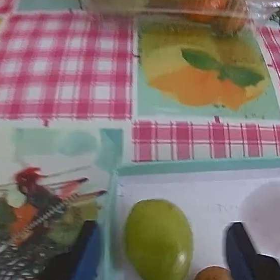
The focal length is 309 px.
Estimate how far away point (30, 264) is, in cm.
17.2
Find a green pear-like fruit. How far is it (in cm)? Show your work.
Pixel: (158, 243)
Opposite edges: (124, 245), (193, 245)
Span in the image = 193 - 124 = 69 px
True span ≈ 3.7 cm
Depth = focal length × true span / span in the image = 309 × 3.7 / 69 = 16.6 cm
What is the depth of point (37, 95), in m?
0.215
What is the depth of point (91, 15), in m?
0.266
